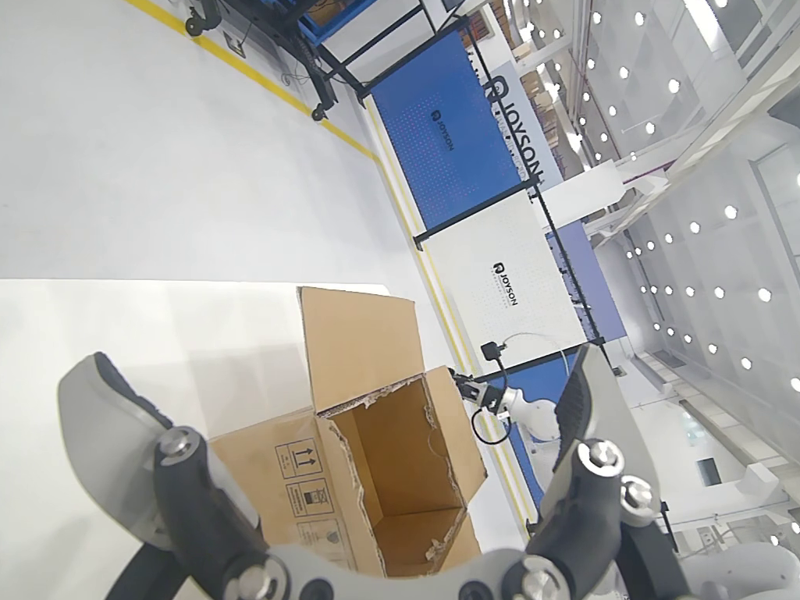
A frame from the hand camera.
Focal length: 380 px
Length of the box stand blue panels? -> roughly 1.45 meters
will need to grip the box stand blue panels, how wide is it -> roughly 0.88 meters
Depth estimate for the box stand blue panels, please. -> roughly 3.17 meters
